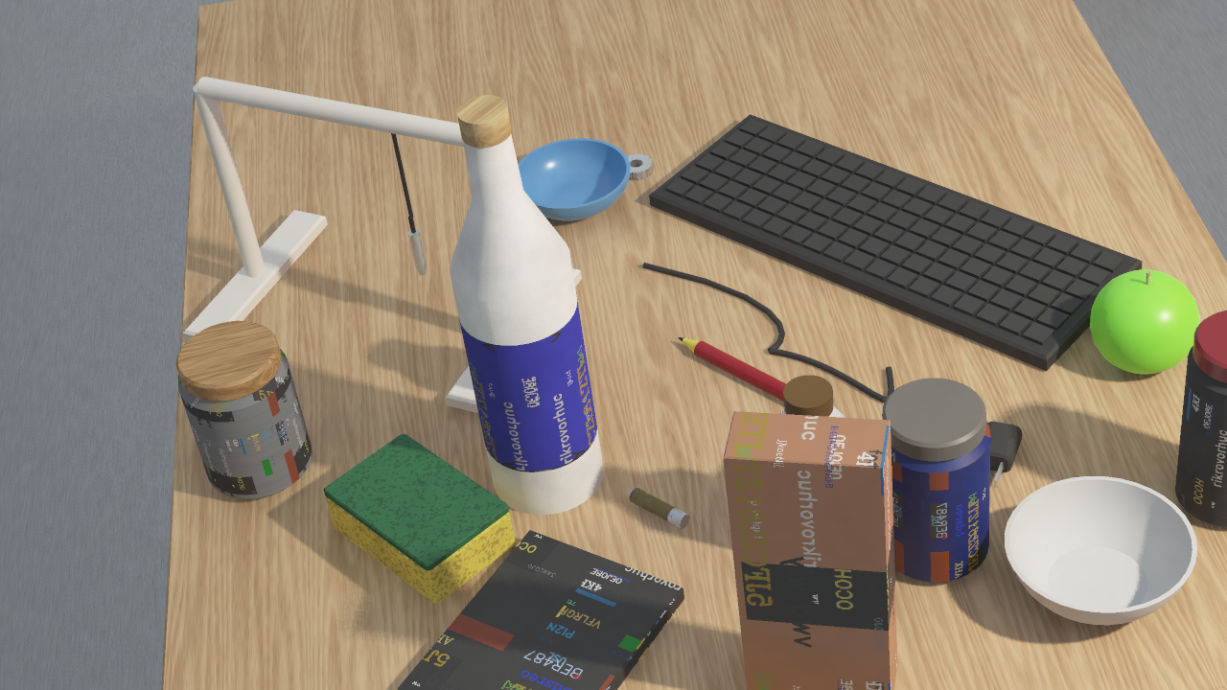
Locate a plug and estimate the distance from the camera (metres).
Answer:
(1003,447), 1.349 metres

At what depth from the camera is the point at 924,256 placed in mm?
1510

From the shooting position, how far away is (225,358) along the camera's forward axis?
136.3cm

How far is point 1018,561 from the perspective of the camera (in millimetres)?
1260

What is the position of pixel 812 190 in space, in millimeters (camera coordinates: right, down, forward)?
(154, -120, 1584)

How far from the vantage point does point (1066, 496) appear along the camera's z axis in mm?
1289

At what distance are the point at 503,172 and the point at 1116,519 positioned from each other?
1.449 ft

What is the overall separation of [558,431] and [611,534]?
0.263 ft

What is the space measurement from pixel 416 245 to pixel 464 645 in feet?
1.099

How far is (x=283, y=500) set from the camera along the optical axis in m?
1.409

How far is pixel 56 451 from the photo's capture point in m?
2.420

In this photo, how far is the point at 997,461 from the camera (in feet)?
4.421

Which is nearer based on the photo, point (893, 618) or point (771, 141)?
point (893, 618)

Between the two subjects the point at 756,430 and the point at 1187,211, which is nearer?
the point at 756,430

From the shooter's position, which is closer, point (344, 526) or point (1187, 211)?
point (344, 526)

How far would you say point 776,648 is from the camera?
1196 mm

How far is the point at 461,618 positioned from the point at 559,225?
419 millimetres

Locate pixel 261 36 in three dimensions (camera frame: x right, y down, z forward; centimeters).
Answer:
(-32.3, -28.3, 188.1)
